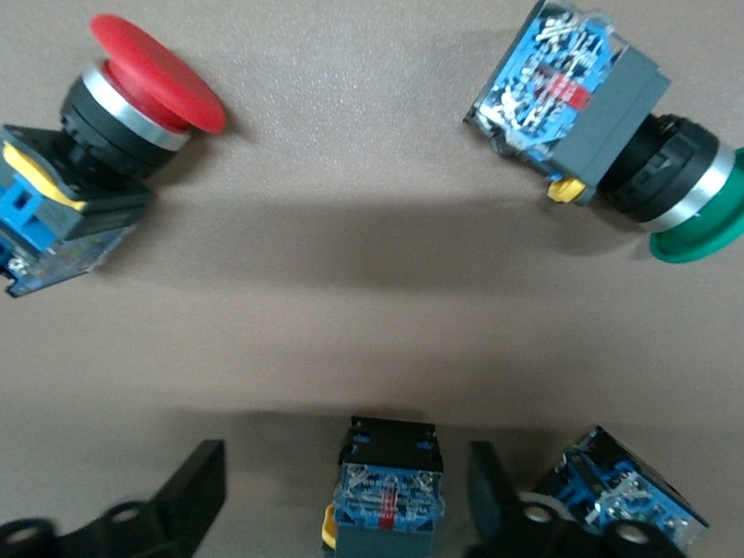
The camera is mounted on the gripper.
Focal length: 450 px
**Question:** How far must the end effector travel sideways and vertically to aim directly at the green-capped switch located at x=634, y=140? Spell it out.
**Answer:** right: eight centimetres / up: ten centimetres

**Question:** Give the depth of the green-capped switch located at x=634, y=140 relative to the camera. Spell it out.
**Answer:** twelve centimetres

